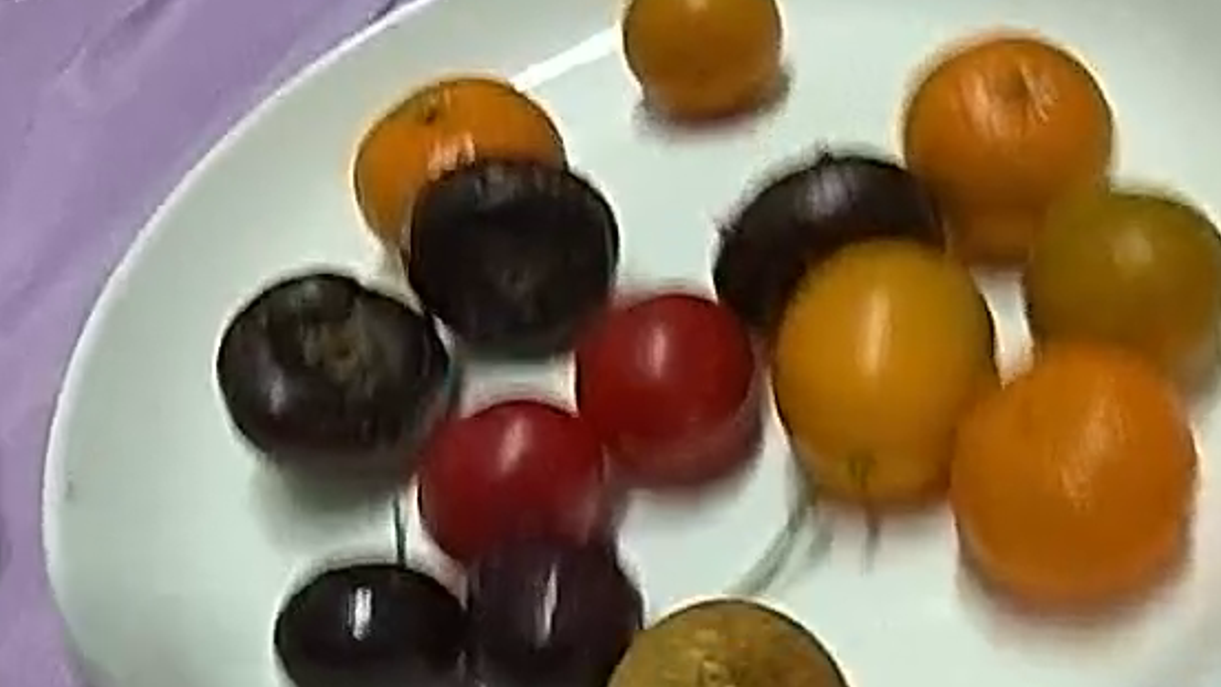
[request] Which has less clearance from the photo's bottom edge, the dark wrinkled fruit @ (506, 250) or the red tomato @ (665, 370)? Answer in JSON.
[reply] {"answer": "the red tomato"}
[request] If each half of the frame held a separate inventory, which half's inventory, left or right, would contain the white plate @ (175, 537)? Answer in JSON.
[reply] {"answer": "left"}
